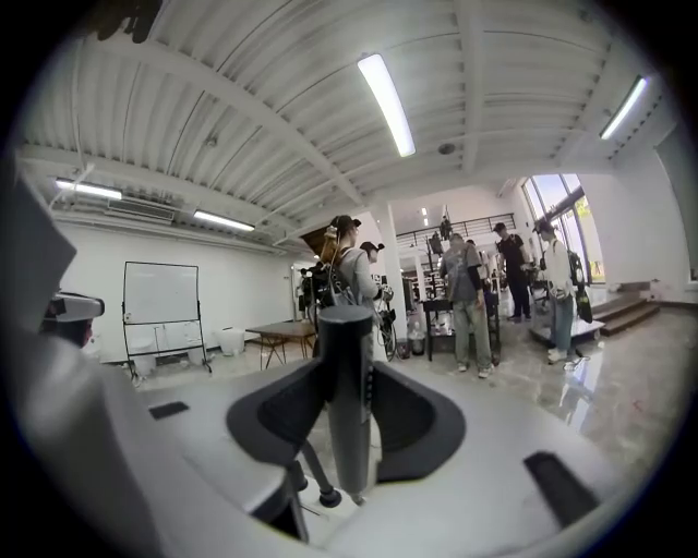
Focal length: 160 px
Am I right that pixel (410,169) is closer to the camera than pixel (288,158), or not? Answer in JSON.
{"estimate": false}
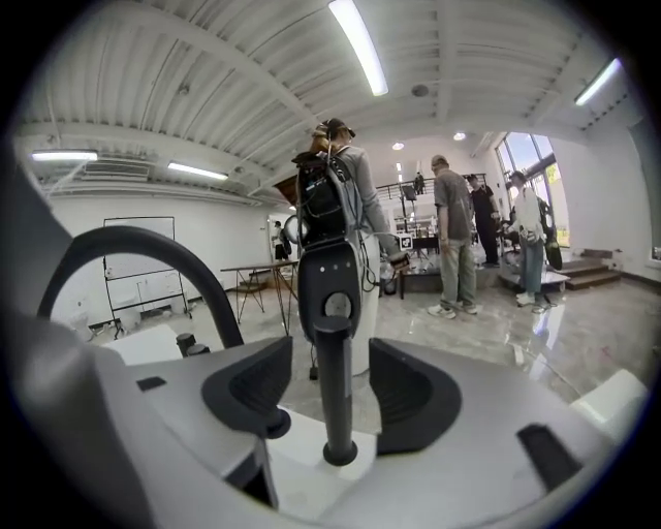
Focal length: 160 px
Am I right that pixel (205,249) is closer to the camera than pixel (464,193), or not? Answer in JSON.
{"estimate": false}
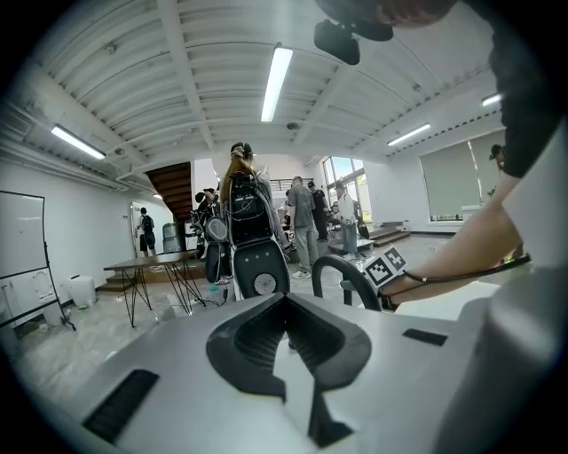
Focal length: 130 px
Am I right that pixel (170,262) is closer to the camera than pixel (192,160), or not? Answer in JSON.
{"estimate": true}
